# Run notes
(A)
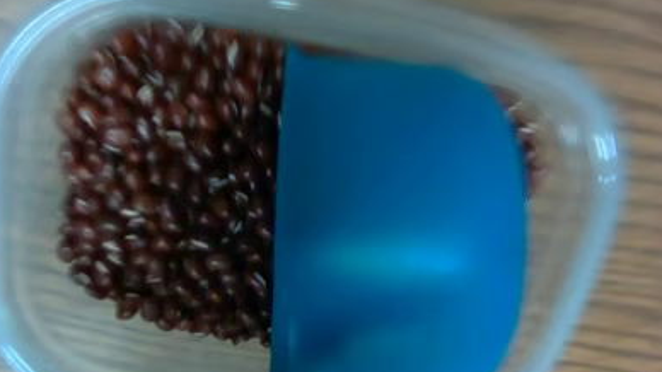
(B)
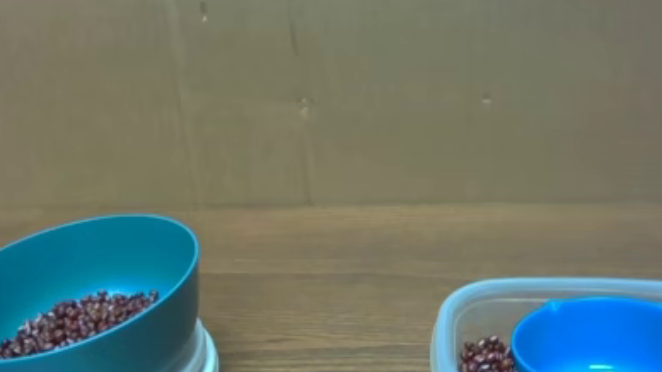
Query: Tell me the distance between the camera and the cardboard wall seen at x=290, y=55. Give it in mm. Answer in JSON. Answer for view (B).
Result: {"answer_mm": 603}
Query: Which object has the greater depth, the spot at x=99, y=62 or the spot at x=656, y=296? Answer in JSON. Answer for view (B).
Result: {"answer": "spot at x=99, y=62"}
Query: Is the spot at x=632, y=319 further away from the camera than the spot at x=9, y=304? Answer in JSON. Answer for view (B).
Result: {"answer": false}
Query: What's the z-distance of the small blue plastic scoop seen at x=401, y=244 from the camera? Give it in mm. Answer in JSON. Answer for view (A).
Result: {"answer_mm": 144}
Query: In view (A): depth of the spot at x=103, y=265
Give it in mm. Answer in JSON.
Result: {"answer_mm": 155}
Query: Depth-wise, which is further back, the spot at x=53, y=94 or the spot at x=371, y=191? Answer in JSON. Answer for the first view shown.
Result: {"answer": "spot at x=53, y=94"}
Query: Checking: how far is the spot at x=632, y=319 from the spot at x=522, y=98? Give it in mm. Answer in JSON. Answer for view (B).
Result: {"answer_mm": 315}
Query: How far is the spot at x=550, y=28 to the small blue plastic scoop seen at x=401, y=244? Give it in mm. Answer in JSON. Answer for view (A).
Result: {"answer_mm": 113}
